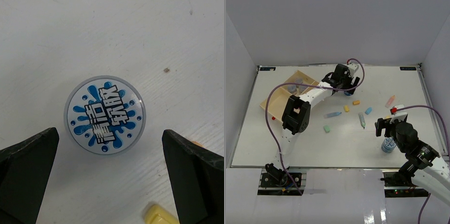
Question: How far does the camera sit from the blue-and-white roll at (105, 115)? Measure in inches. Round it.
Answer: 6 inches

